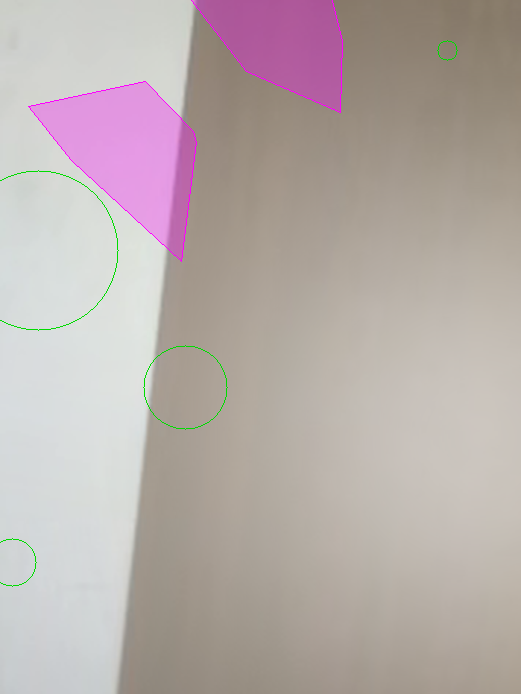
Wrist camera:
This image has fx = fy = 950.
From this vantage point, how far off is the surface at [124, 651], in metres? The surface at [124, 651] lies at roughly 0.703 m from the camera.
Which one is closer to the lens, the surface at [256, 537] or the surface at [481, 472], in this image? Checking the surface at [256, 537] against the surface at [481, 472], the one with less depth is the surface at [481, 472].
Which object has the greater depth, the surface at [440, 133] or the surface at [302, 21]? For the surface at [440, 133] versus the surface at [302, 21], the deeper object is the surface at [302, 21].
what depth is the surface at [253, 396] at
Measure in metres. From where the picture was taken, the surface at [253, 396] is about 0.531 m away.
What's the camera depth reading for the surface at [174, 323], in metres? The depth of the surface at [174, 323] is 0.626 m.
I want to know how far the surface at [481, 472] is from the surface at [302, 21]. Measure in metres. The surface at [302, 21] lies at a distance from the surface at [481, 472] of about 0.243 m.
